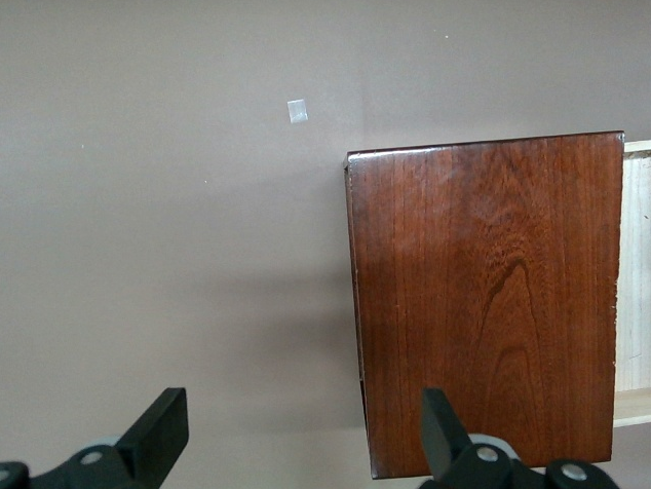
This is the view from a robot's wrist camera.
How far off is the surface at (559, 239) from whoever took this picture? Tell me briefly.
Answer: Roughly 0.376 meters.
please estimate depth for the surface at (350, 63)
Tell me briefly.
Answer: Estimated at 0.551 meters.
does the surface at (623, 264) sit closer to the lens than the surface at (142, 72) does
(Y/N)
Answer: Y
